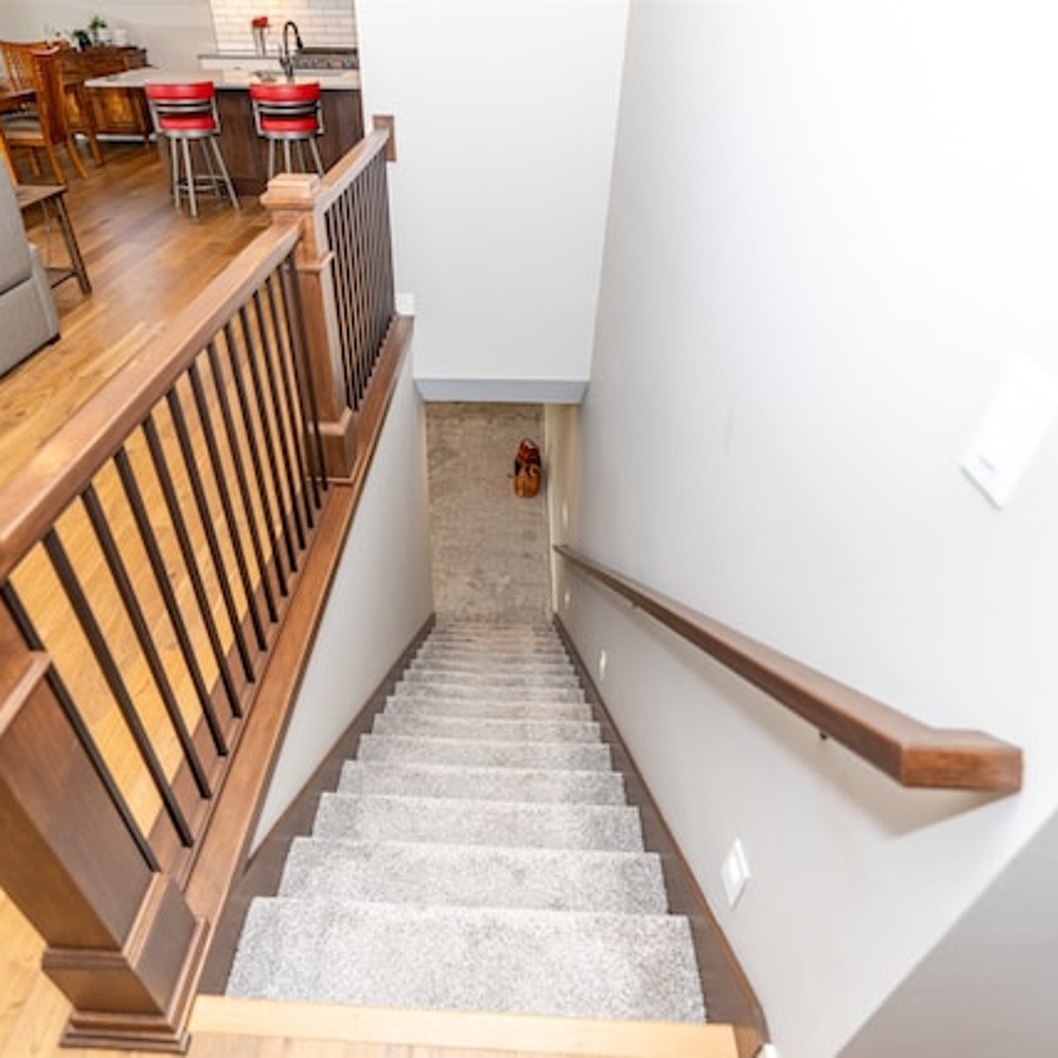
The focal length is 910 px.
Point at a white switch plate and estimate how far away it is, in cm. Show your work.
Location: (1012, 429)
Opposite edges: (987, 496), (1039, 365)
Size in the image = sqrt((1039 - 987)^2 + (496 - 365)^2) = 141 px
Real size: about 11.6 cm
Depth = focal length * real size / size in the image = 910 * 11.6 / 141 = 74.9 cm
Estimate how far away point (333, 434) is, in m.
1.92
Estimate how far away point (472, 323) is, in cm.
294.7
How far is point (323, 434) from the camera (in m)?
1.92
